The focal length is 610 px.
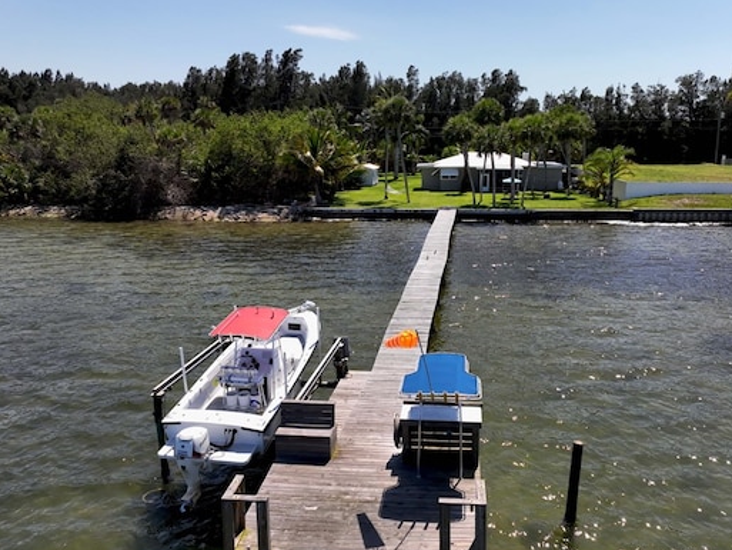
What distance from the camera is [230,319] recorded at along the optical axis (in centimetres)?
1449

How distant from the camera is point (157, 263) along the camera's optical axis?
33.4m

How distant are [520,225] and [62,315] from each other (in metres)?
32.2

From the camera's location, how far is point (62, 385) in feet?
59.2

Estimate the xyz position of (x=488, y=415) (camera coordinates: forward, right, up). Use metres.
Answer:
(15.28, 3.13, -3.55)

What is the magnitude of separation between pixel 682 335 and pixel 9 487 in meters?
20.3

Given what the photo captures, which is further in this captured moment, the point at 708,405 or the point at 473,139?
the point at 473,139

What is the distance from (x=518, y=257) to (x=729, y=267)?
10.8 meters

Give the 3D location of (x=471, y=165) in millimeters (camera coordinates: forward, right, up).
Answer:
(58283, 10291, 10691)

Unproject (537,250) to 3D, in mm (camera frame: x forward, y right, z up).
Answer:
(35736, 10262, 1456)

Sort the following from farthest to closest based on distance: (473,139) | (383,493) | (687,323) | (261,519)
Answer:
(473,139)
(687,323)
(383,493)
(261,519)

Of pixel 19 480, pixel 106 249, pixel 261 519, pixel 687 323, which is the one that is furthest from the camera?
pixel 106 249

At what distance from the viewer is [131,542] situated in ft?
36.8

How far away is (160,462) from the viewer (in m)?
13.6

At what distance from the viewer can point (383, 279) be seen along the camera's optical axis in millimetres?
29189

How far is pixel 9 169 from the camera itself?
56061mm

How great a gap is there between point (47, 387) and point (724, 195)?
52.7 meters

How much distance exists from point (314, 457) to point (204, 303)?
1534cm

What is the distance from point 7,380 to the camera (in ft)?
60.6

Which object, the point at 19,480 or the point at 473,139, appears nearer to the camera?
the point at 19,480

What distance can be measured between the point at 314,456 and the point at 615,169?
1878 inches

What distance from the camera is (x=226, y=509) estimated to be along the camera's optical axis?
881 centimetres

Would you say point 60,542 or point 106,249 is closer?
point 60,542
